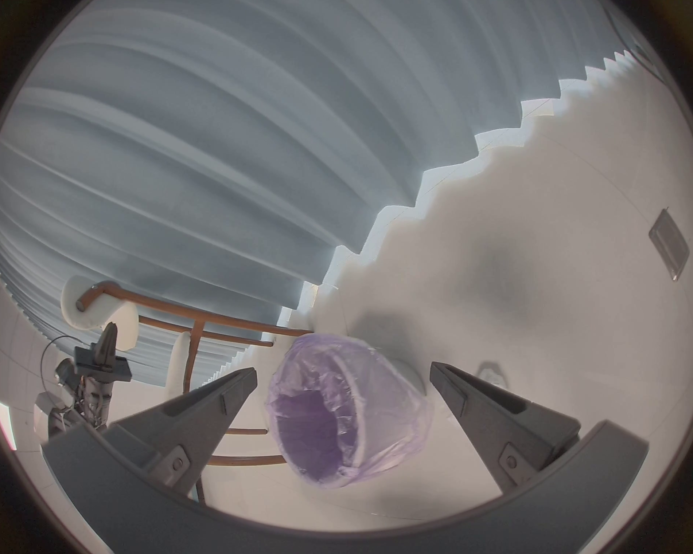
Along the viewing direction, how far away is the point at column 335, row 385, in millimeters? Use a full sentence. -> Looking through the camera, the point at column 335, row 385 is about 213 millimeters away.
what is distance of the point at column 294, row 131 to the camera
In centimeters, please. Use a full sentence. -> From where the picture was taken, the point at column 294, row 131 is about 35.1 centimeters away.
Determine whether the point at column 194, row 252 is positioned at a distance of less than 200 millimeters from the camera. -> Nope
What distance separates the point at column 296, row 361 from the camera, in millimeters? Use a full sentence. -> The camera sees the point at column 296, row 361 at a depth of 291 millimeters.
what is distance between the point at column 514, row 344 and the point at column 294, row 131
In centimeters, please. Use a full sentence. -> From the point at column 514, row 344 to the point at column 294, row 131 it is 62.0 centimeters.
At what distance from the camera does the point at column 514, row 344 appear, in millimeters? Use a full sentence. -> From where the picture was taken, the point at column 514, row 344 is about 259 millimeters away.
